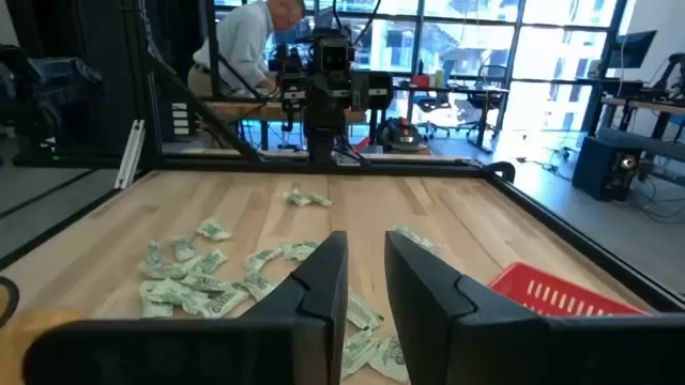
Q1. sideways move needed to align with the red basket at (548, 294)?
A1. Around 0.185 m right.

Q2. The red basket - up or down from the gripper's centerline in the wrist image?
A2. Down, as the camera sees it.

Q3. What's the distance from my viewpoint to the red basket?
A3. Approximately 0.325 m.

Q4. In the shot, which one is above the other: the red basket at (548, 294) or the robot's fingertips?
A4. In the shot, the robot's fingertips are above the red basket at (548, 294).

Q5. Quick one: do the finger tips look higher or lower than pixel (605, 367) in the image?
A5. In the image, the finger tips appear higher than pixel (605, 367).

